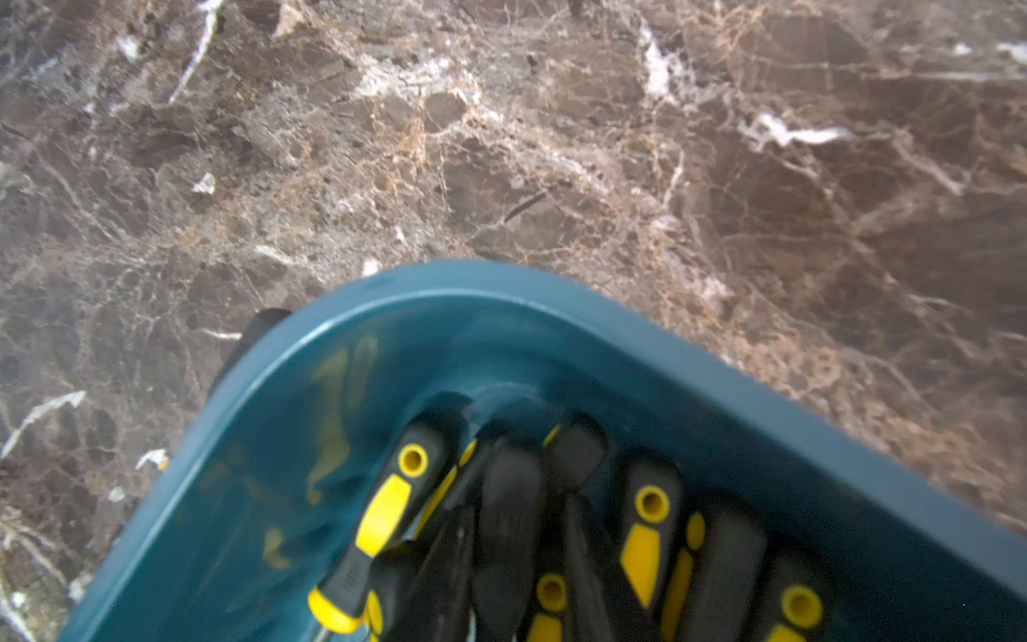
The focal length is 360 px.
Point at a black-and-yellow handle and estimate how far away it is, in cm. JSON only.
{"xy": [650, 482], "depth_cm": 9.2}
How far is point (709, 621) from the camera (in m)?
0.086
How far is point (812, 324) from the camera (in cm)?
10.9
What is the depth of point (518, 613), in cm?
7.7
